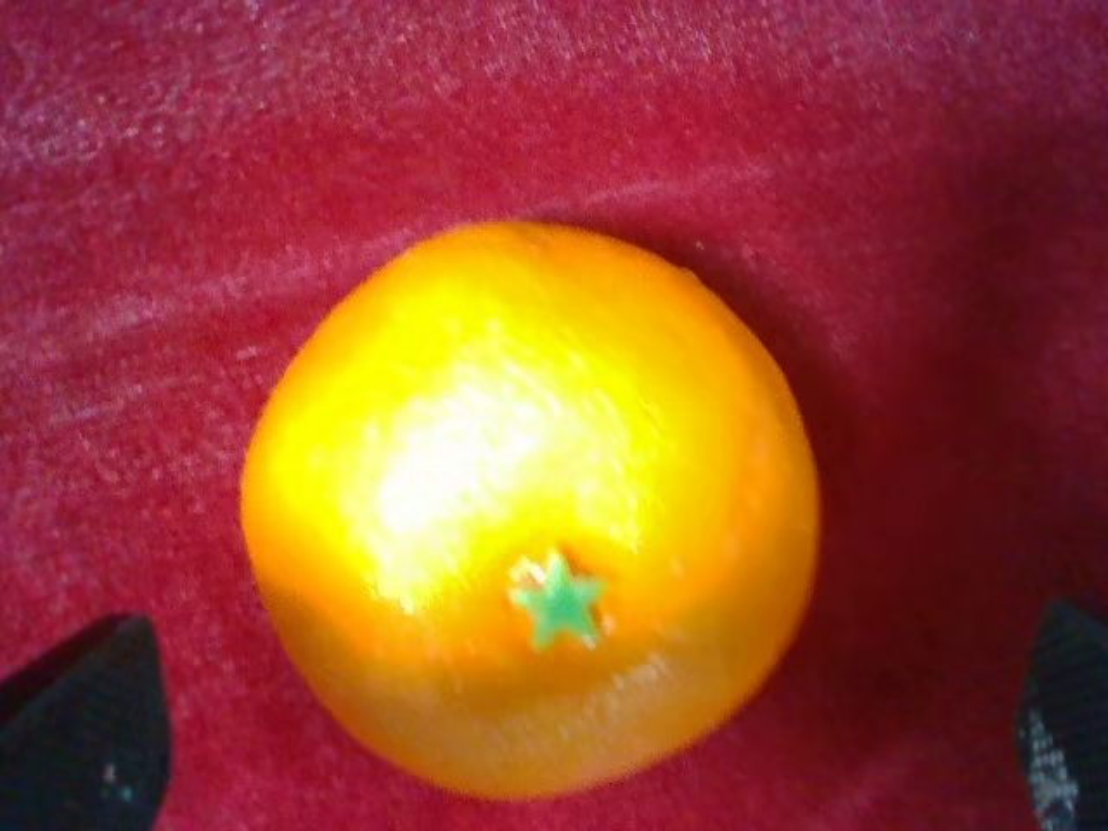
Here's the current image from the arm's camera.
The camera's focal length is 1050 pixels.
Question: In this image, is the orange narrower than 100 mm? True or false?
Answer: True

Question: At what distance from the camera does the orange appear?
Answer: The depth is 116 mm.

